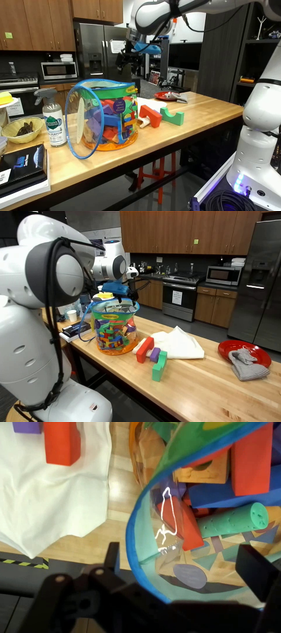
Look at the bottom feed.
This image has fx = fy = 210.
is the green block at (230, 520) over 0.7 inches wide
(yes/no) yes
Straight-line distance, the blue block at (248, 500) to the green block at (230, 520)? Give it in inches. A string stretched from the blue block at (248, 500) to the green block at (230, 520) would measure 1.4 inches.
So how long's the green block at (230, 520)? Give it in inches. The longest side of the green block at (230, 520) is approximately 4.2 inches.
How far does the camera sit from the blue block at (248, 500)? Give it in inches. In camera coordinates, the blue block at (248, 500) has a depth of 12.0 inches.
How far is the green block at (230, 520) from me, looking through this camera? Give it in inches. The green block at (230, 520) has a depth from the camera of 12.6 inches.
